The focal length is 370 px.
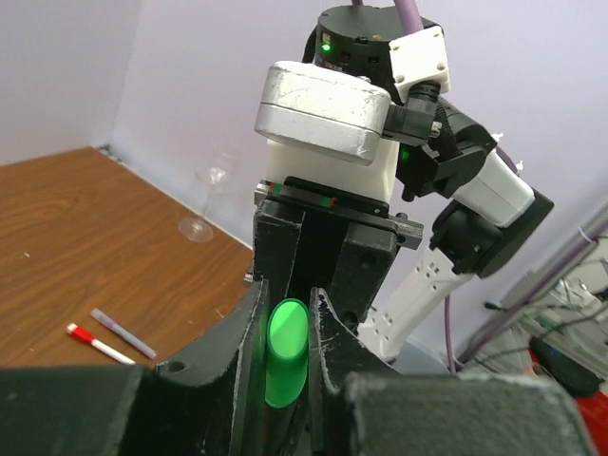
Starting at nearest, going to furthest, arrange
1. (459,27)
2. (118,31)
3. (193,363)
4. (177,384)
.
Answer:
(177,384) < (193,363) < (459,27) < (118,31)

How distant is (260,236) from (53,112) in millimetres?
851

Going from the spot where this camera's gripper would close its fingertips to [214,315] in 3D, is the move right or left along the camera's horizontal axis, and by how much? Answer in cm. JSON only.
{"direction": "left", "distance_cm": 16.1}

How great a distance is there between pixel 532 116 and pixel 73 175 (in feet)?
2.907

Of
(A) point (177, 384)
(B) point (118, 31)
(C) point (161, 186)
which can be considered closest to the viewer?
(A) point (177, 384)

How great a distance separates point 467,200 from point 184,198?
78.3 centimetres

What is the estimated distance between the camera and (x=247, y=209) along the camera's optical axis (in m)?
0.944

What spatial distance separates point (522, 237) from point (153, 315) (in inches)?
21.48

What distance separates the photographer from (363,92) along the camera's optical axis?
4.28 inches

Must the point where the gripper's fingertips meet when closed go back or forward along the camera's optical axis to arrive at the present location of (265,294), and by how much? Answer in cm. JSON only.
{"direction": "back", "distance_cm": 2.0}

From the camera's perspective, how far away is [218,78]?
827 mm

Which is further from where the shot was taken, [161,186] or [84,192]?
[161,186]

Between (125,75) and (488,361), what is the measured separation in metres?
1.155

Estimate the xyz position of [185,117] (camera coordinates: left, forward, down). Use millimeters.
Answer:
(302, 895, -276)

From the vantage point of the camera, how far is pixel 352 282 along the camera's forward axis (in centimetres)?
16.1

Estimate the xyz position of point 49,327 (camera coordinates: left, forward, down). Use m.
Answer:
(0.356, 0.500, 0.131)

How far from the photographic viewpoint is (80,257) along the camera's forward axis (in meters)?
0.605

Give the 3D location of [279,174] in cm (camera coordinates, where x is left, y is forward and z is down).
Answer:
(1.3, 16.2, -2.5)

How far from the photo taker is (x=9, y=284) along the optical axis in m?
0.517

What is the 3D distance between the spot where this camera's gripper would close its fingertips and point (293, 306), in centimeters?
2.3

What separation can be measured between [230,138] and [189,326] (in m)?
0.465

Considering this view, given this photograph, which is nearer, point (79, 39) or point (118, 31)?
point (79, 39)

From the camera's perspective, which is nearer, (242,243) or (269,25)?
(269,25)

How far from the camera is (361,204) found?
157mm

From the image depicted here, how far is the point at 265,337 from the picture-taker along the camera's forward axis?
0.110 m

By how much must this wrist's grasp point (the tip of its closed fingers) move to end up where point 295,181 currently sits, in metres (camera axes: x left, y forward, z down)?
(-0.002, 0.010, -0.045)

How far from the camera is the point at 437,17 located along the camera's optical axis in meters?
0.639
